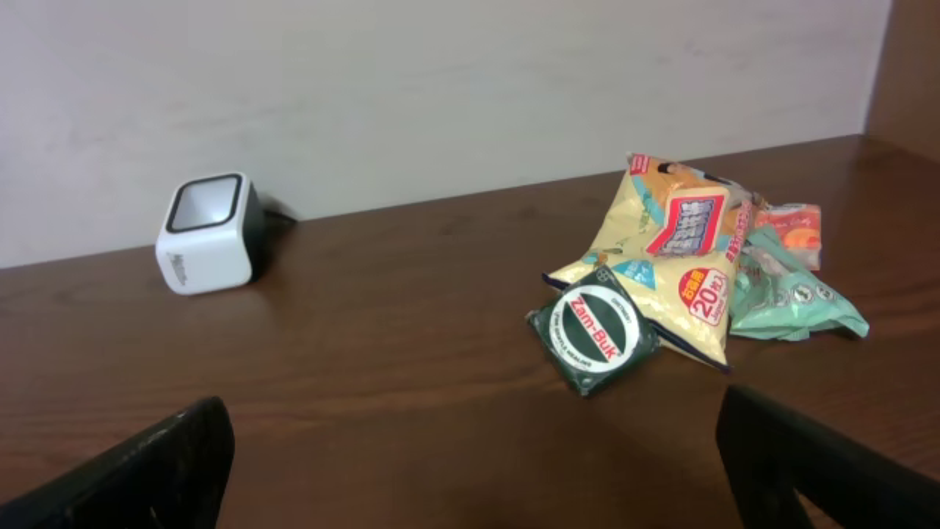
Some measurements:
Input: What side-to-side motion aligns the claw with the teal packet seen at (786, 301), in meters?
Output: right: 0.220
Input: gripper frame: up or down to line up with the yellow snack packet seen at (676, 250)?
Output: down
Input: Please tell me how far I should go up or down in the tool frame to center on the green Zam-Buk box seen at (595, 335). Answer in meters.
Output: down: 0.099
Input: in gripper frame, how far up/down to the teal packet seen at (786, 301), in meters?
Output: down: 0.089
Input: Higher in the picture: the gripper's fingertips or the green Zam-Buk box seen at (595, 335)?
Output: the green Zam-Buk box seen at (595, 335)
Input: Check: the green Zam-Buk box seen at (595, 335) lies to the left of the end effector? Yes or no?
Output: no
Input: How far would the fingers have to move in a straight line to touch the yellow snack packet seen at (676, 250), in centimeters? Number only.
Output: 31.6
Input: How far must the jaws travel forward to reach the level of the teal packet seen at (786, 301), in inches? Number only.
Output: 8.5
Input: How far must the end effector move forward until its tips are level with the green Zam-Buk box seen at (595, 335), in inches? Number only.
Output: 7.4
